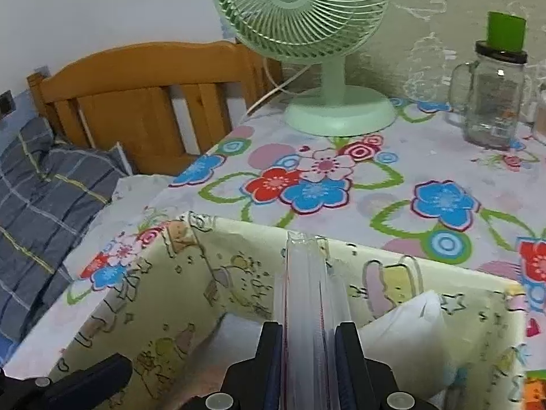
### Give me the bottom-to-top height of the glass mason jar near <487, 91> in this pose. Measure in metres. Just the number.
0.130

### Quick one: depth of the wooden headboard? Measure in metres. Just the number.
0.810

